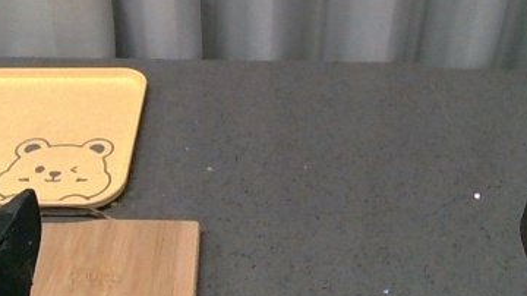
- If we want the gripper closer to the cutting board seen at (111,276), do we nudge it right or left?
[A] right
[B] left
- B
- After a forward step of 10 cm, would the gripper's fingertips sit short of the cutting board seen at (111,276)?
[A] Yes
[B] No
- A
